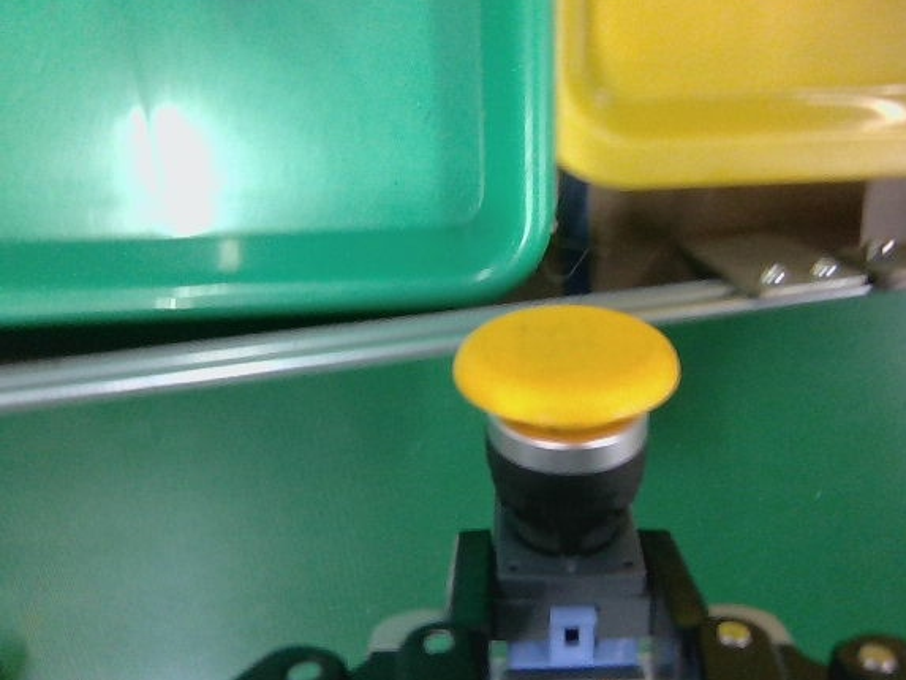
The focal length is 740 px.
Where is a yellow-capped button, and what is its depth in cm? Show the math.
Pixel: (560, 370)
Edge pixels: (454, 372), (679, 372)
Apparent span = 679 − 454 = 225 px
Physical span ≈ 3.8 cm
Distance = focal length × physical span ÷ apparent span = 740 × 3.8 ÷ 225 = 12.5 cm
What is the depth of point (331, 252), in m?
0.237
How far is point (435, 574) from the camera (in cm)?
21.5
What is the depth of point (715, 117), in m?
0.235
